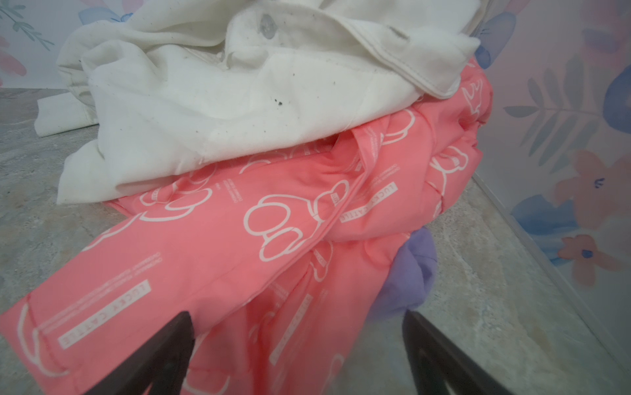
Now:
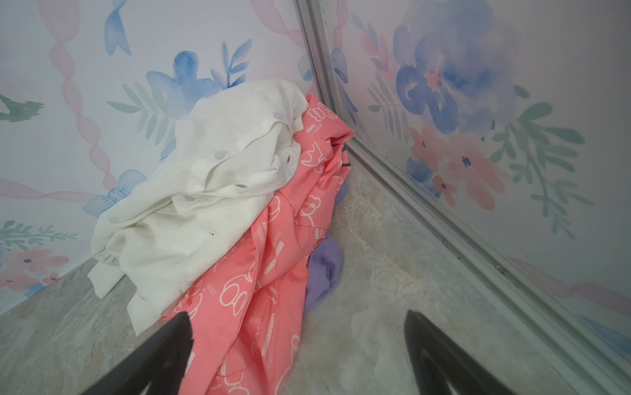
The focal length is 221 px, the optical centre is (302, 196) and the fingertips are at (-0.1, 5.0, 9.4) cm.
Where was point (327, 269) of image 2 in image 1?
[422, 274]
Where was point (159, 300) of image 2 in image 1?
[126, 163]
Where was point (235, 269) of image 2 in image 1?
[291, 184]
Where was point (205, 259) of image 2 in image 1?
[251, 132]
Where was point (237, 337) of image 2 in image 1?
[249, 303]
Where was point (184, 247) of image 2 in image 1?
[213, 109]
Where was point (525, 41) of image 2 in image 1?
out of view
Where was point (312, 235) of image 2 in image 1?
[431, 207]
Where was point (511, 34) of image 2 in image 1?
out of view
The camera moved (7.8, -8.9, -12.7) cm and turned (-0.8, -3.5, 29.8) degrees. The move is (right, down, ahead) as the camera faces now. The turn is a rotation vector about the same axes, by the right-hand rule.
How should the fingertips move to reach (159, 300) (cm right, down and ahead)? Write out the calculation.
Same point in image 1: (126, 163)
Lens distortion: small, but non-square pixels can throw off triangulation
Depth ≈ 27.9 cm
Right of the camera ≈ -18.0 cm
Down from the camera ≈ 12.2 cm
Offset = (right, down, depth) - fingertips = (-18.0, 12.2, 27.9) - (-0.1, 5.0, 9.4) = (-17.9, 7.2, 18.5) cm
If I closed now, would that point be between the fingertips? no
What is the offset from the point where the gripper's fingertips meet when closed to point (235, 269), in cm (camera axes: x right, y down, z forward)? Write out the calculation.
Same point in image 1: (291, 184)
Lens distortion: small
Corrected for the turn = (291, 184) rotated by (0.8, 3.5, -29.8) degrees = (299, 185)
Shift in y = 185 - 269 = -84 px
Pixels from centre = 185 - 196 = -11 px
Depth = (focal length × move down - pixels from centre × move ahead) / shift = (221 × (-8.9) - (-11) × (-12.7)) / (-84) = (-1966.9 - 139.7) / (-84) = -2106.6 / (-84) = 25.1 cm
Right of the camera ≈ -7.5 cm
Down from the camera ≈ 7.7 cm
Offset = (right, down, depth) - fingertips = (-7.5, 7.7, 25.1) - (-0.1, 5.0, 9.4) = (-7.4, 2.7, 15.7) cm
If I closed now, would that point be between the fingertips? no
